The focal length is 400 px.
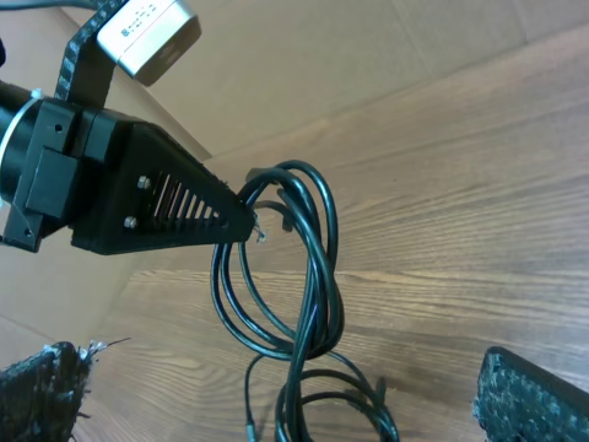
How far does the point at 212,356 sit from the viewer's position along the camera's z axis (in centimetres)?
60.9

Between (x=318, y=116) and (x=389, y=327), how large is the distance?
534 mm

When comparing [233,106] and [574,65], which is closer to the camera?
[574,65]

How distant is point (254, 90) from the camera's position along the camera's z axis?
33.88 inches

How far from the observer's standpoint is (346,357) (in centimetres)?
45.3

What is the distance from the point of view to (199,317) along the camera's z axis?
0.698 meters

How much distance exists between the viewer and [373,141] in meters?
0.673

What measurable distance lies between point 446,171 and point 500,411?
477mm

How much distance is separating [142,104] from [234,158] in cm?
29.5

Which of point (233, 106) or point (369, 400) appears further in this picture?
point (233, 106)

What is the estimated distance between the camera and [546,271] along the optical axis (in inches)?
14.53

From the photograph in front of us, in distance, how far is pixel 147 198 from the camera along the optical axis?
196mm

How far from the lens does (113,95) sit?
1.013m

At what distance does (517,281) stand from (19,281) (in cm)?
93.9

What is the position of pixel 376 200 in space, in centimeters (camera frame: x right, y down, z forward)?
(11.7, -2.9, 57.8)

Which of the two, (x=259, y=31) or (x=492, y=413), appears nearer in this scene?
(x=492, y=413)

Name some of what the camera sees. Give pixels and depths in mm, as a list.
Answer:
- cardboard wall (328, 49): 709 mm

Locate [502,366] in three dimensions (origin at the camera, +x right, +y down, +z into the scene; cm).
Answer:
(4.4, 3.1, 8.6)
